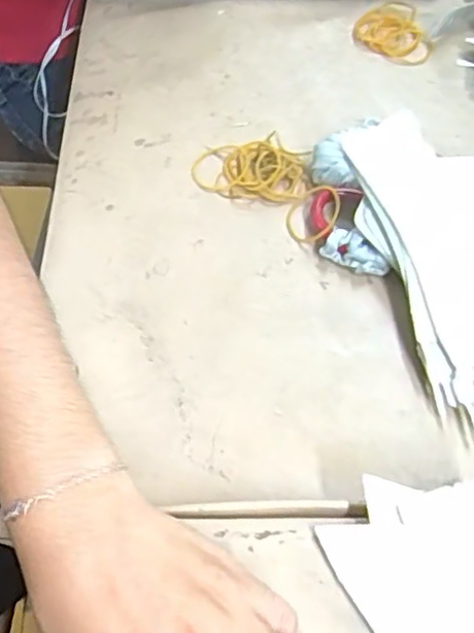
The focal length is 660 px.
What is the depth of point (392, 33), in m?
0.56
